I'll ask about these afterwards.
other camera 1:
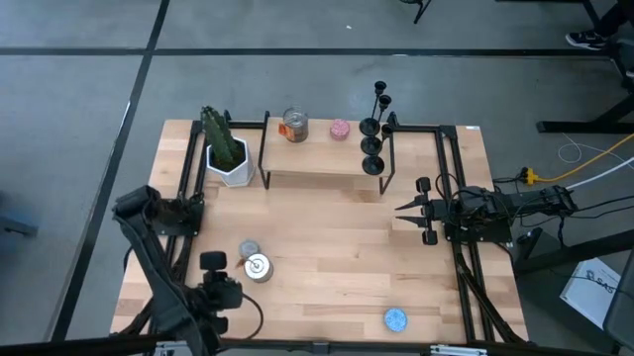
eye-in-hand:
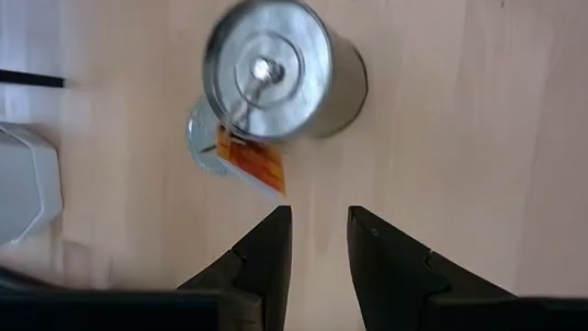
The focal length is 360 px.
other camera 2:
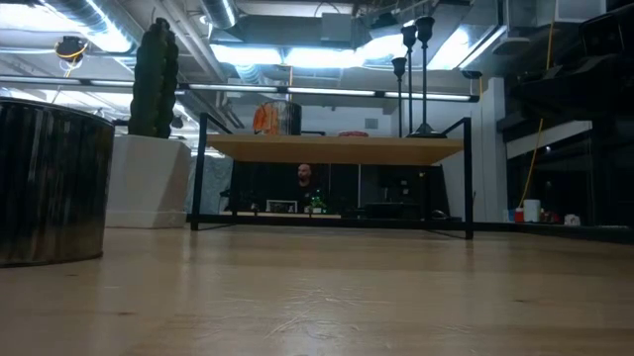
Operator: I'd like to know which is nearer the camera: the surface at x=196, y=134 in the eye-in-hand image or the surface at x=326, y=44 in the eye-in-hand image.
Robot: The surface at x=326, y=44 in the eye-in-hand image.
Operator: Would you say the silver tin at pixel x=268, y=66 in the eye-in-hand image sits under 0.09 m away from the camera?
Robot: No.
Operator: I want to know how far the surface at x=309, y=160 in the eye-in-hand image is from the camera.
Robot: Approx. 0.274 m.
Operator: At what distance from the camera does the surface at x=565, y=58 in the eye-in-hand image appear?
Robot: Approx. 0.212 m.
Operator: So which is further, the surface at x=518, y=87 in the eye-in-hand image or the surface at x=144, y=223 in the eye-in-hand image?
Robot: The surface at x=144, y=223 in the eye-in-hand image.
